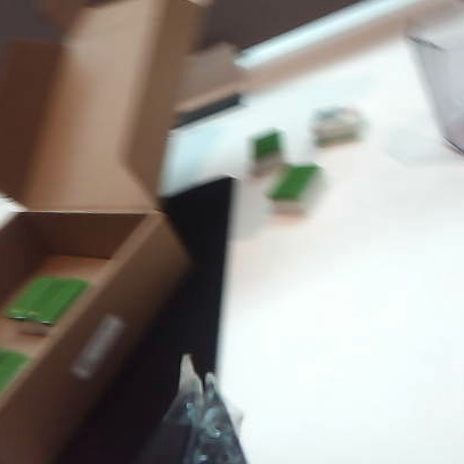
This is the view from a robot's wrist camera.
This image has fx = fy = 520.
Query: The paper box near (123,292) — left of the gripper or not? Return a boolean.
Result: True
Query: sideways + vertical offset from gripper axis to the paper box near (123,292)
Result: 8.3 cm to the left, 17.0 cm down
